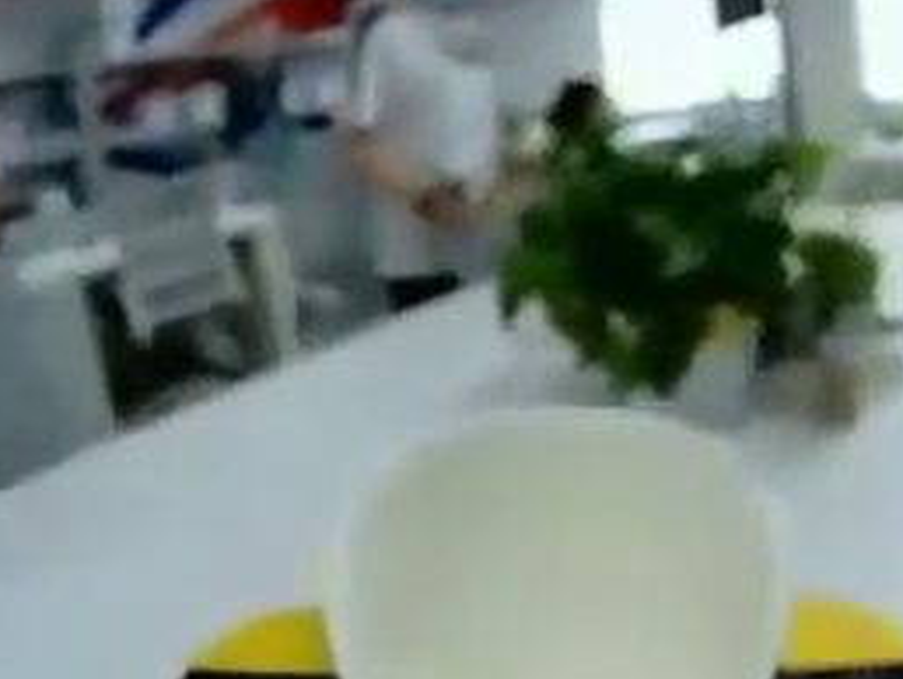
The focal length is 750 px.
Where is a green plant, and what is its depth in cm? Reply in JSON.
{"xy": [659, 246], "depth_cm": 61.4}
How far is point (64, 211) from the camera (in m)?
4.217
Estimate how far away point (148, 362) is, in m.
2.611
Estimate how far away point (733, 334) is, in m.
0.698
